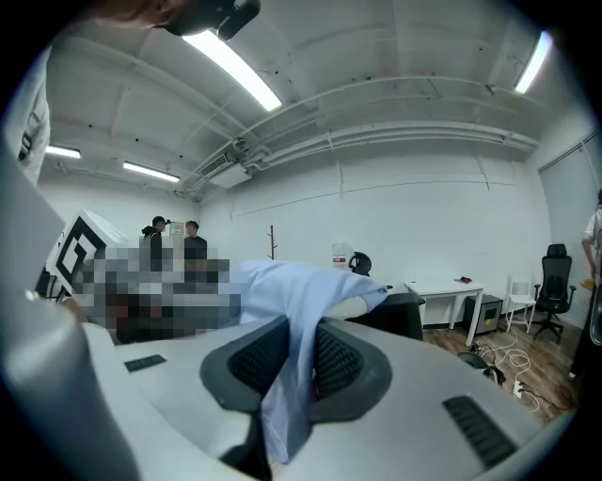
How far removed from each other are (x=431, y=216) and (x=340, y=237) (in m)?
1.352

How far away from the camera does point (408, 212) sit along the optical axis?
167.3 centimetres

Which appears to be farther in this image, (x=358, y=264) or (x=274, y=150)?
(x=274, y=150)

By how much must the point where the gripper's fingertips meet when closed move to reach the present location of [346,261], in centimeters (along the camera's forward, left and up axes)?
(177.9, -62.4, -19.0)

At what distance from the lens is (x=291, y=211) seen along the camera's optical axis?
245.4 cm

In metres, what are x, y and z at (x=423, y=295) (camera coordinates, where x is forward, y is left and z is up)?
(1.100, -1.207, -0.510)

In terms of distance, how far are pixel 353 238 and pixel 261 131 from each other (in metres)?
2.447

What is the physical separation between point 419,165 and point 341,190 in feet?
4.145

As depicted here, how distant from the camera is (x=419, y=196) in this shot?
1605 mm

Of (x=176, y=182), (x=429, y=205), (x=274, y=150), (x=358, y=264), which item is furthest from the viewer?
(x=176, y=182)

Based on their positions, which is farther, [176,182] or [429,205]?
[176,182]

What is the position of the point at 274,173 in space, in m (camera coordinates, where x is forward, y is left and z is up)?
(2.674, 0.559, 1.440)

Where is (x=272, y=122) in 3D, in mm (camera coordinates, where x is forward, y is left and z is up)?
(1961, 503, 2083)

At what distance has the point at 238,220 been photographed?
3.030 meters

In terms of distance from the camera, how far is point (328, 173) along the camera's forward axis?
219.6cm

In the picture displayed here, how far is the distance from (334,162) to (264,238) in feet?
6.118

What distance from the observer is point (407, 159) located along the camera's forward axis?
1.661 m

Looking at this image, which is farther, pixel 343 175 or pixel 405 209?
pixel 343 175

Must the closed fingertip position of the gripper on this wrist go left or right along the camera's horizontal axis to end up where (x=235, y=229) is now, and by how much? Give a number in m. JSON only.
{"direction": "left", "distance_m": 1.503}

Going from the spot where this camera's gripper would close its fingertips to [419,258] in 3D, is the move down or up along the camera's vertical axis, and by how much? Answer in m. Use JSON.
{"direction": "down", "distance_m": 0.147}

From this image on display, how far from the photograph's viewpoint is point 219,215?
337.2cm

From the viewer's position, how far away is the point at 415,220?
1631 mm

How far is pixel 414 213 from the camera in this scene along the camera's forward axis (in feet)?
5.369

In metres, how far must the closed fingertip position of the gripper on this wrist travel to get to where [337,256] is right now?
1.900

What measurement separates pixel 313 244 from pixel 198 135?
2.954m

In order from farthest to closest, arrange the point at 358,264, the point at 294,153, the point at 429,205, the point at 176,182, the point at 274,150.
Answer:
1. the point at 176,182
2. the point at 274,150
3. the point at 294,153
4. the point at 429,205
5. the point at 358,264

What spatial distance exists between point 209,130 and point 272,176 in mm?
1504
